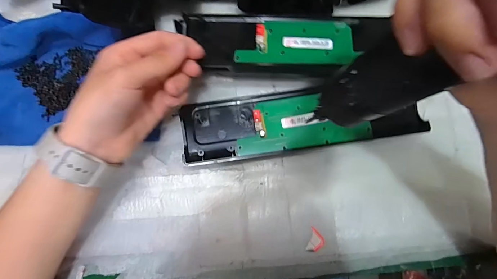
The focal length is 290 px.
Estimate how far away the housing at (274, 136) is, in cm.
30.0
